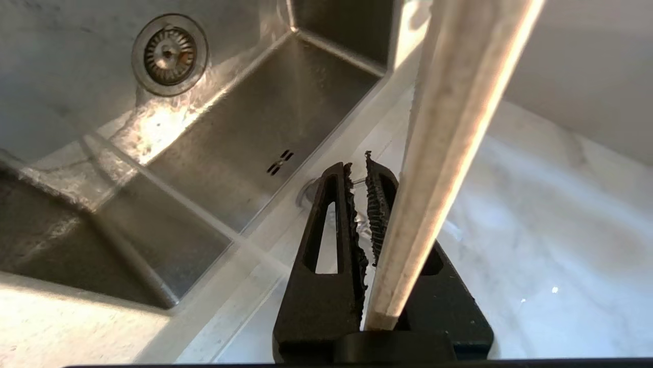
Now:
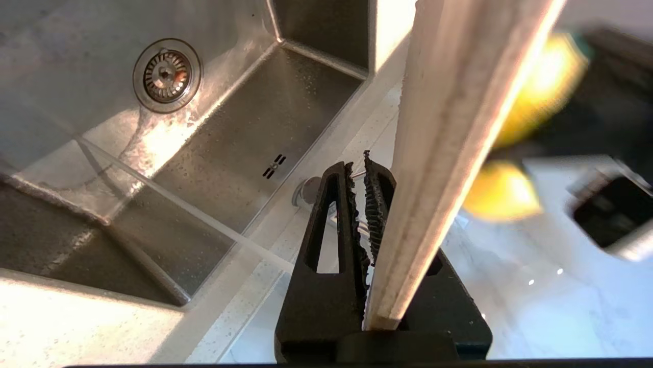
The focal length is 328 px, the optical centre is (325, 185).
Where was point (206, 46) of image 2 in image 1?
[216, 27]
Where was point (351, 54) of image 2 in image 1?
[369, 48]
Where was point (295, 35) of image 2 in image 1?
[311, 24]
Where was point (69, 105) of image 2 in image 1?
[57, 77]
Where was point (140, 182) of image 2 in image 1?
[133, 169]
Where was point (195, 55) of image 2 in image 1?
[202, 36]
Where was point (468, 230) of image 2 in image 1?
[483, 245]
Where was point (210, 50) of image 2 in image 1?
[219, 32]
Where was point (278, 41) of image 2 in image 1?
[292, 30]
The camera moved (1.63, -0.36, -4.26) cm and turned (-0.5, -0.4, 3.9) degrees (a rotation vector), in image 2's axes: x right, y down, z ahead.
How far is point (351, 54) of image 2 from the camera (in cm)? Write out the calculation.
In image 1: (369, 48)
Lens distortion: small
Without the rotation = (369, 48) rotated by (0.5, 0.4, -3.9) degrees = (362, 42)
Parallax in y = 42 - 54 = -12 px
Pixels from centre = 42 - 185 = -143 px
Depth = (focal length * move down - pixels from centre * move ahead) / parallax = (328 * (-0.36) - (-143) * (-4.26)) / (-12) = (-118.08 - 609.18) / (-12) = -727.26 / (-12) = 60.6 cm
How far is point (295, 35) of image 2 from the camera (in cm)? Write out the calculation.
In image 1: (311, 24)
Lens distortion: small
Without the rotation = (311, 24) rotated by (0.5, 0.4, -3.9) degrees = (302, 22)
Parallax in y = 22 - 35 = -13 px
Pixels from centre = 22 - 185 = -163 px
Depth = (focal length * move down - pixels from centre * move ahead) / parallax = (328 * (-0.36) - (-163) * (-4.26)) / (-13) = (-118.08 - 694.38) / (-13) = -812.46 / (-13) = 62.5 cm
